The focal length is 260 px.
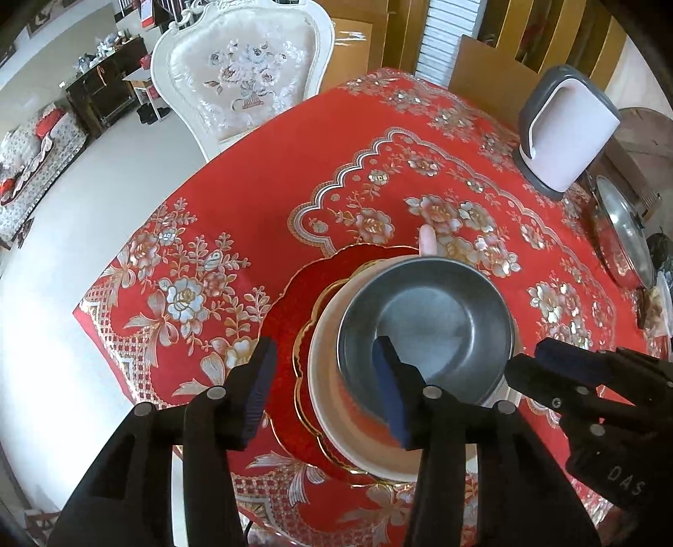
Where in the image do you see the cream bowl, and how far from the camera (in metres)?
(336,404), 0.133 metres

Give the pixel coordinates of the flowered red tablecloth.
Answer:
(236,176)

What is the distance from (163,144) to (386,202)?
2021 millimetres

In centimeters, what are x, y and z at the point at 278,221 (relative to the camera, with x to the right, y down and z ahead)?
(-5.3, -6.3, 29.2)

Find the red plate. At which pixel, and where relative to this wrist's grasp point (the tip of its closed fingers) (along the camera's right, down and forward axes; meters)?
(289, 302), offset (-0.027, -0.014, 0.073)

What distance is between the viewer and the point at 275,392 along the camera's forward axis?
0.172m

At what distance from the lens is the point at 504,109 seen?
24.43 inches

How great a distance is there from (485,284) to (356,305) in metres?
0.073

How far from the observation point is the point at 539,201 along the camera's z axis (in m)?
0.327

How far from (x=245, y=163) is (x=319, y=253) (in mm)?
183

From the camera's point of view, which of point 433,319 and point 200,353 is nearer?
point 433,319

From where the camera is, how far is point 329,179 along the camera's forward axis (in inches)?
12.60

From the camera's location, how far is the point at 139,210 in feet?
4.176

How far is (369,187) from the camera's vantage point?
315 mm

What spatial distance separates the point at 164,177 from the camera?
1.377 m

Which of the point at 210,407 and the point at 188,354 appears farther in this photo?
the point at 188,354

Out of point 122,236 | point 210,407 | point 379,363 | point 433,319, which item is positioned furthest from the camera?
point 122,236

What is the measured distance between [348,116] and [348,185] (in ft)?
0.565

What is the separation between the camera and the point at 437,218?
0.298m

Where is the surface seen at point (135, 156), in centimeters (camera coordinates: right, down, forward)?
(-150.2, -95.6, 150.4)
